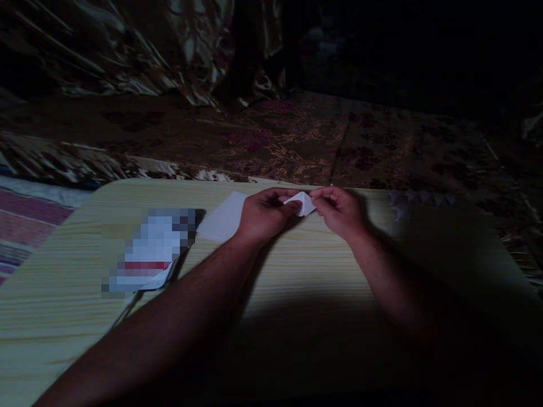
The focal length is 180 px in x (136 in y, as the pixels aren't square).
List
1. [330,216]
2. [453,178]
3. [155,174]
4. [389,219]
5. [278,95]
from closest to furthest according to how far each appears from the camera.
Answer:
[330,216] < [389,219] < [453,178] < [155,174] < [278,95]

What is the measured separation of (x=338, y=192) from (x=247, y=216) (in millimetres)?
149

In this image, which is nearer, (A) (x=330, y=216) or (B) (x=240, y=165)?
(A) (x=330, y=216)

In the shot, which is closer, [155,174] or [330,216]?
[330,216]

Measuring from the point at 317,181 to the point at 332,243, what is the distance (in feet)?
1.263

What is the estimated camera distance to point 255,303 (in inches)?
10.40

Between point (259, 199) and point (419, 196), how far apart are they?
1.141 feet

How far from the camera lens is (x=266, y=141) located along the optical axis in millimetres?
801

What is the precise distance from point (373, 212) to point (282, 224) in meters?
0.198

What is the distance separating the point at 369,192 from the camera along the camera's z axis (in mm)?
363

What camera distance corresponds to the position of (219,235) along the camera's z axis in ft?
1.129

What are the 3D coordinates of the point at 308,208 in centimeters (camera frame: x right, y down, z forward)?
(6.3, 1.1, 30.2)

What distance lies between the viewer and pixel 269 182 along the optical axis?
66.3 cm

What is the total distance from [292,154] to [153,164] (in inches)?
19.38

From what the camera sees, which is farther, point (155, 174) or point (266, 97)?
point (266, 97)

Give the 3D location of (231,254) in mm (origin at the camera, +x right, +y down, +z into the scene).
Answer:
(-49, 88, 256)

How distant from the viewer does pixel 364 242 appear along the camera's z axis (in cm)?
23.8

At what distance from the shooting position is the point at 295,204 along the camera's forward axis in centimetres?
29.3

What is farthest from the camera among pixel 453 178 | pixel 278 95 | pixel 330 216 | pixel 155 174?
pixel 278 95

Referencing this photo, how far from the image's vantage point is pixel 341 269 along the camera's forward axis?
28.0 centimetres

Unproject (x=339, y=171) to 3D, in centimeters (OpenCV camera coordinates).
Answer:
(25.9, -16.4, 65.5)

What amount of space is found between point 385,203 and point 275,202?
234mm

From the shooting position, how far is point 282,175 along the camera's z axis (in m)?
0.665
